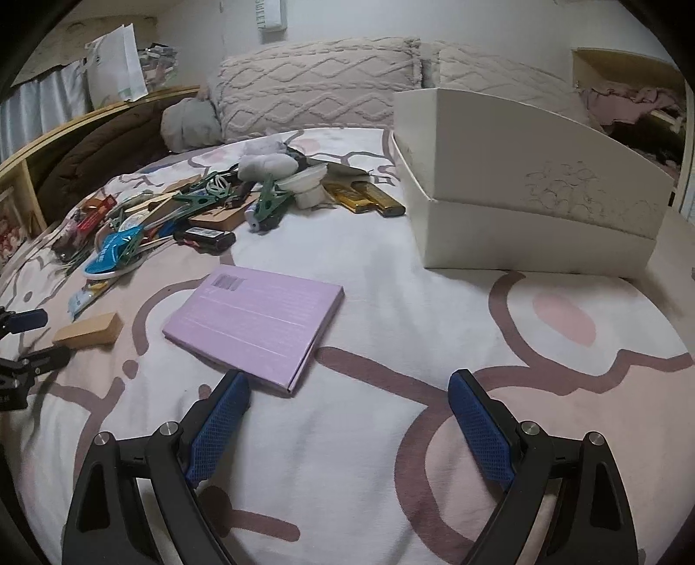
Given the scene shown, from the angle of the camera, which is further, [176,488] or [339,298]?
[339,298]

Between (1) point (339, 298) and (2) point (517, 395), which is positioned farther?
(1) point (339, 298)

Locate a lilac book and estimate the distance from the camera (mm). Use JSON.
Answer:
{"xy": [256, 322], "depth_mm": 132}

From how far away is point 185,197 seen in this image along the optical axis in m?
0.231

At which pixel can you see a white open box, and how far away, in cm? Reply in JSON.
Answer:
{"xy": [521, 209], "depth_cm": 14.0}

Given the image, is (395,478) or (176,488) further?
(395,478)

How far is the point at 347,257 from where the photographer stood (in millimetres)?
181

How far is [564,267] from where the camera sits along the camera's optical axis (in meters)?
0.162

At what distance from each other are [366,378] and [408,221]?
0.513 feet

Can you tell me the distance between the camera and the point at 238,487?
0.239 feet

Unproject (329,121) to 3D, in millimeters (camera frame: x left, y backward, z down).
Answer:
(62, -664, -522)

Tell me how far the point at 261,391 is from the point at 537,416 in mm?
117

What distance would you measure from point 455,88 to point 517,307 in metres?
0.810

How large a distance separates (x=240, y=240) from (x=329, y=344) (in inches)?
5.64

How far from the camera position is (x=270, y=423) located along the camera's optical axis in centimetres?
9.4

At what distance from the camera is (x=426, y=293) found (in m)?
0.153

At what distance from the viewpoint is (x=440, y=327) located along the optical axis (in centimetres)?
12.9

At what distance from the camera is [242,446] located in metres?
0.086

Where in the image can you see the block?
(89, 335)

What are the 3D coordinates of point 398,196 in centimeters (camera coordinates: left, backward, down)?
(-5.2, -27.1, -11.1)
